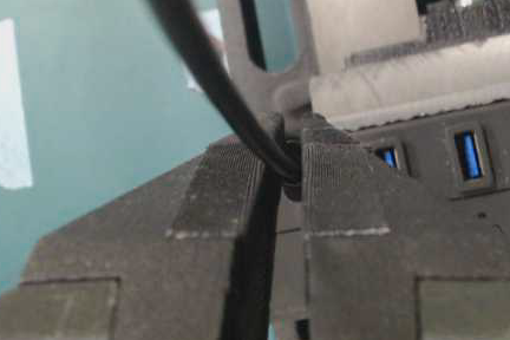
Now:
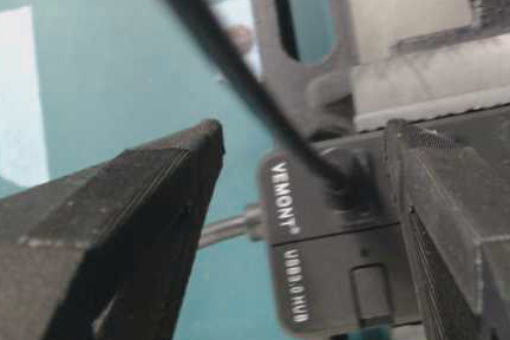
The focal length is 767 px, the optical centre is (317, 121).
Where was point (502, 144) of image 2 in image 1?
[445, 147]
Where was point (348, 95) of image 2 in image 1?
[309, 102]
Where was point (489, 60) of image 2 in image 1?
[432, 72]
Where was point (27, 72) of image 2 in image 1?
[11, 82]
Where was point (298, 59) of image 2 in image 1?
[264, 68]
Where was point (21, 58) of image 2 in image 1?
[5, 69]
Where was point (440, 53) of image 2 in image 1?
[389, 65]
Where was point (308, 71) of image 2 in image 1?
[274, 79]
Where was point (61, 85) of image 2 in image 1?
[43, 94]
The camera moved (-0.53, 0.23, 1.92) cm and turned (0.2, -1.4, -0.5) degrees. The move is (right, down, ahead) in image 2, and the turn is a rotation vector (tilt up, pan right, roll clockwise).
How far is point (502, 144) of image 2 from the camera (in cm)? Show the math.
Same point in image 1: (445, 147)
Lens distortion: small
Without the rotation = (445, 147) rotated by (-0.2, 1.4, 0.5) degrees = (464, 151)
Shift in x = 464 - 502 = -38 px
Pixels from centre = 464 - 317 = 147 px
Depth = (focal length * move right - pixels from centre * move ahead) / shift = (767 * (-0.53) - 147 * 1.92) / (-38) = (-406.51 - 282.24) / (-38) = -688.75 / (-38) = 18.1 cm
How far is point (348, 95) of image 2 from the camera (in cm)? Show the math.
Same point in image 1: (309, 102)
Lens distortion: small
Without the rotation = (309, 102) rotated by (-0.2, 1.4, 0.5) degrees = (328, 105)
Shift in x = 328 - 348 = -20 px
Pixels from centre = 328 - 317 = 11 px
Depth = (focal length * move right - pixels from centre * move ahead) / shift = (767 * (-0.53) - 11 * 1.92) / (-20) = (-406.51 - 21.12) / (-20) = -427.63 / (-20) = 21.4 cm
